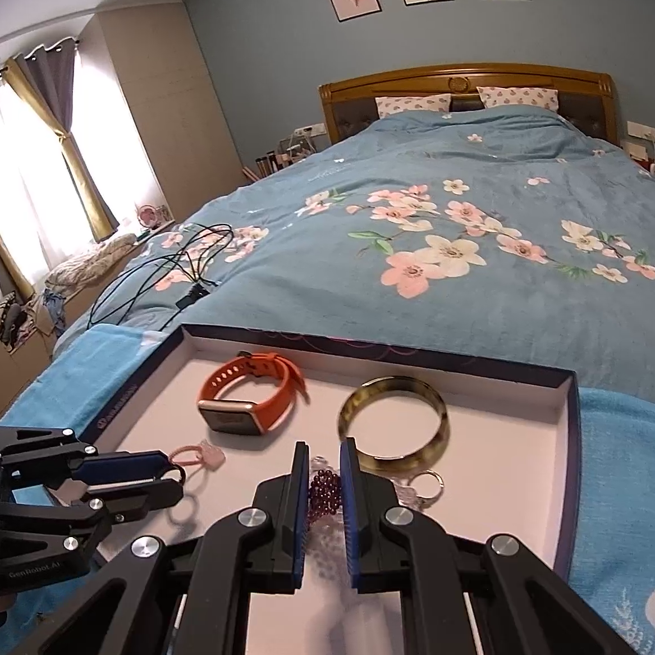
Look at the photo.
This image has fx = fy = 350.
- How wide is the orange watch from the gripper's point of view? Use a full sentence.
- The width of the orange watch is 6.7 cm.
- In this picture, how far from the camera is the orange watch? Use a full sentence.
- In this image, the depth of the orange watch is roughly 20.3 cm.
